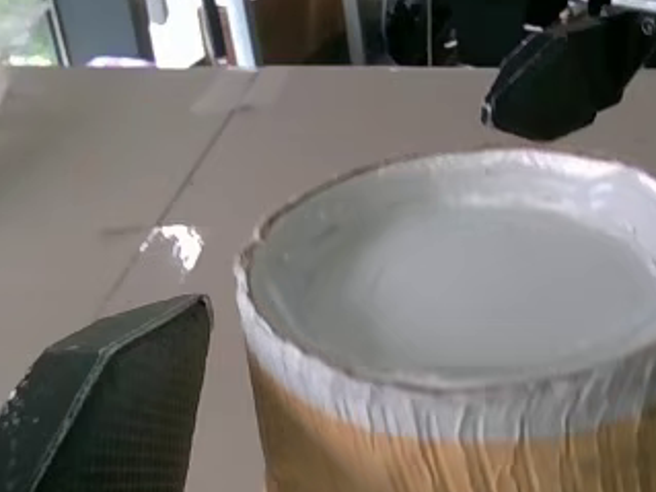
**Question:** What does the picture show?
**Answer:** A round, open container with a whitish rim and interior and an orange-tan lower side sits between two dark gripper fingers, with a flat greyish surface behind it.

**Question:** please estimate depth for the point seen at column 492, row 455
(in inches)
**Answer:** 2.9 inches

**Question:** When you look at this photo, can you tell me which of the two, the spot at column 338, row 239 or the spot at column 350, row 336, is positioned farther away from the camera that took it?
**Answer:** the spot at column 338, row 239

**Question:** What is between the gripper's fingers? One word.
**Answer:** Container

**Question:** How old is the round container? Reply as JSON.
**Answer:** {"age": null, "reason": "can't tell from the photo"}

